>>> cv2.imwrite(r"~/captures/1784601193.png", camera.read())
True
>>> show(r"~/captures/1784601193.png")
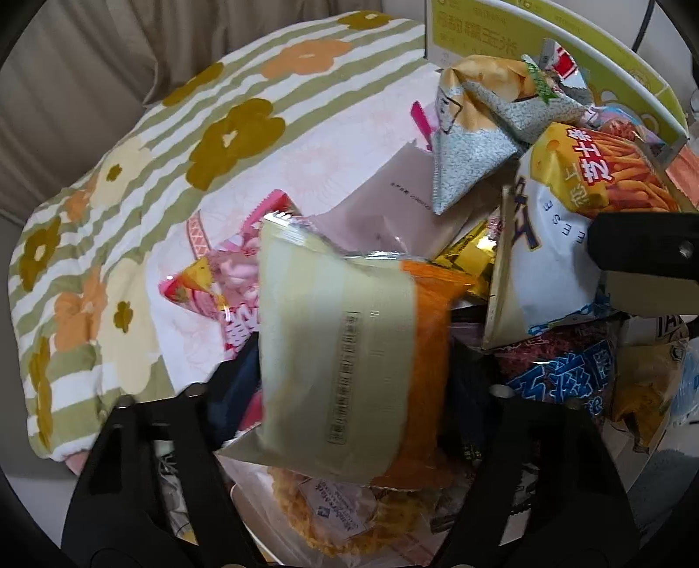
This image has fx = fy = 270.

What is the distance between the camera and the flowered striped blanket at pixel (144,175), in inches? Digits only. 22.5
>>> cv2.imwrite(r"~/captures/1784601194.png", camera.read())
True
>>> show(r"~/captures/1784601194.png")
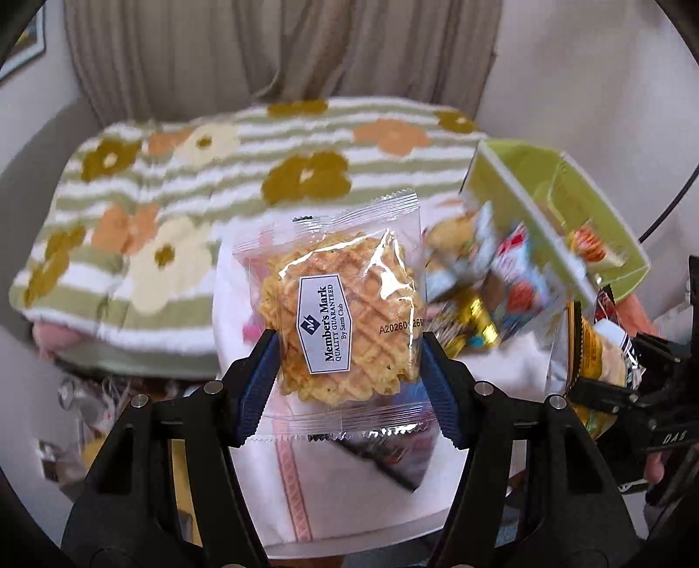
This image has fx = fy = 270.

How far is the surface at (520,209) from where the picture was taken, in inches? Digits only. 11.9
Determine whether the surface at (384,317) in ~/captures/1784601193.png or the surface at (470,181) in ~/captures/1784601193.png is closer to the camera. surface at (384,317) in ~/captures/1784601193.png
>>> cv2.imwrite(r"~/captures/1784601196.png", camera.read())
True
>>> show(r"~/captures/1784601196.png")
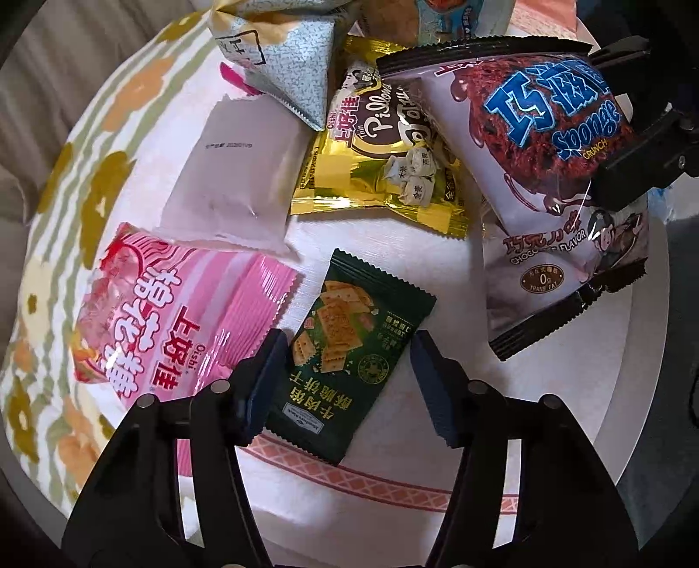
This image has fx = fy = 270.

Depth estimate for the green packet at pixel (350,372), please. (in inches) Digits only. 4.6
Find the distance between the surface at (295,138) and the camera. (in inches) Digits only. 5.2
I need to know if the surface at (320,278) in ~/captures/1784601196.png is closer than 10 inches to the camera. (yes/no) Yes
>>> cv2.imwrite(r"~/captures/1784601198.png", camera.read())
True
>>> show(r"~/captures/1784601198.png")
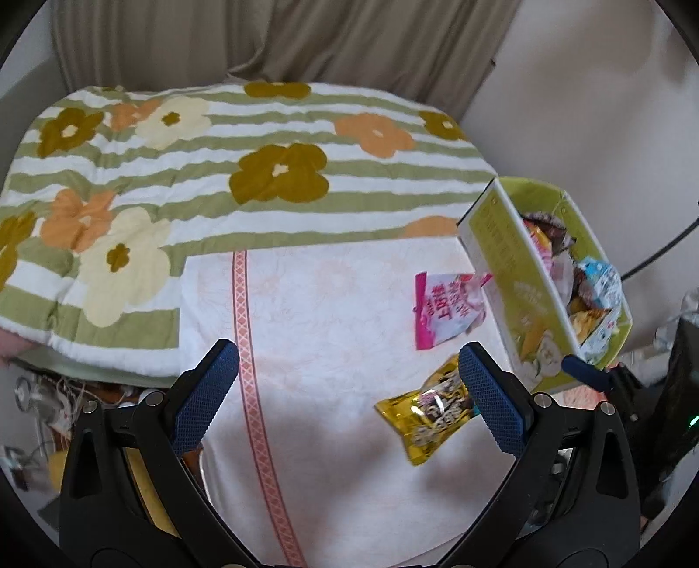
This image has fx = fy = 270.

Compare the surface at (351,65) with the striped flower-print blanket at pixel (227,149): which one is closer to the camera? striped flower-print blanket at pixel (227,149)
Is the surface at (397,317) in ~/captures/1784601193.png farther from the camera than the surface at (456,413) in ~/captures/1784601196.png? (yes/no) Yes
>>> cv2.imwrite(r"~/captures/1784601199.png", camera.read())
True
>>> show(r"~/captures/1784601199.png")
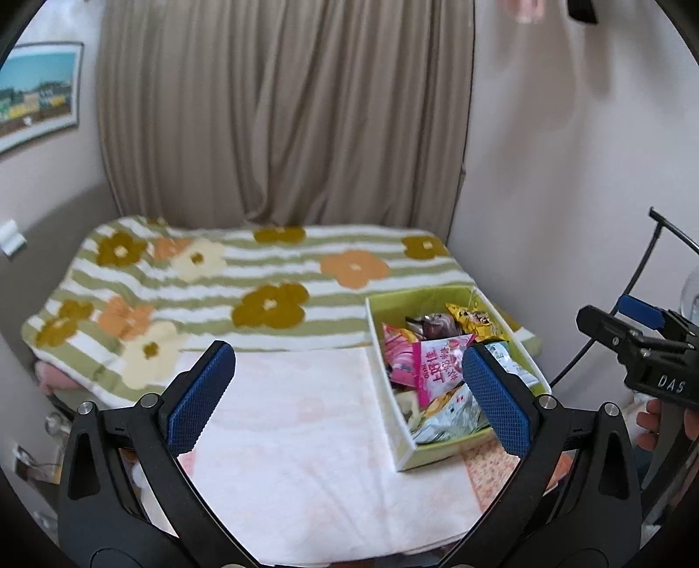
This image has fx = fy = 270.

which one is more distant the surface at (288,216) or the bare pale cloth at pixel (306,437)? surface at (288,216)
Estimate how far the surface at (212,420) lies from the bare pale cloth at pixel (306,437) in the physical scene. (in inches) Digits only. 6.9
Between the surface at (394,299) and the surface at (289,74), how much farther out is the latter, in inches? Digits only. 17.2
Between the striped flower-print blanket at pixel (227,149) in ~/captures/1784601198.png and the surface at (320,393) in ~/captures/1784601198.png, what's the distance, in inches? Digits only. 28.3
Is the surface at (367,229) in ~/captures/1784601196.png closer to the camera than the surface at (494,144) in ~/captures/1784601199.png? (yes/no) Yes
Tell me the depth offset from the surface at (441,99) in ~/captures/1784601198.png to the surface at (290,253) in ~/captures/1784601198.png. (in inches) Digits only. -34.0
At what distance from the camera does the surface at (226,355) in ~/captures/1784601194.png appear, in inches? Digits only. 11.2
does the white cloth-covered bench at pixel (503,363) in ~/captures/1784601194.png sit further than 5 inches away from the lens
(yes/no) Yes
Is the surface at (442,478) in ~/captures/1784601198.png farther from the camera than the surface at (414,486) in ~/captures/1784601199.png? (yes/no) No
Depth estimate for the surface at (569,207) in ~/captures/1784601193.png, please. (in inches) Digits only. 3.0
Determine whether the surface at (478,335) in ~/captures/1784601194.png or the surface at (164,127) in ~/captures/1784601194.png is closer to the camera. surface at (478,335) in ~/captures/1784601194.png
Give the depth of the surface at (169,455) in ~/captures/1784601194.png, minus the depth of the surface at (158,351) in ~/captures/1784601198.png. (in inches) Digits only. -12.9
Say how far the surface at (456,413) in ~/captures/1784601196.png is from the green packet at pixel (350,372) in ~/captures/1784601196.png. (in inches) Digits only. 2.5
